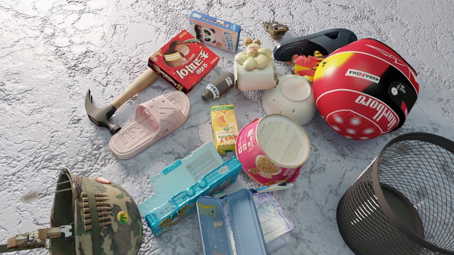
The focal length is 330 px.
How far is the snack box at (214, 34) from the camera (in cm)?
96.8
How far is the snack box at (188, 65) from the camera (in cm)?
90.6
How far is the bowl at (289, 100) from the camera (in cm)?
87.5
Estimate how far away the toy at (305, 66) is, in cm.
92.7
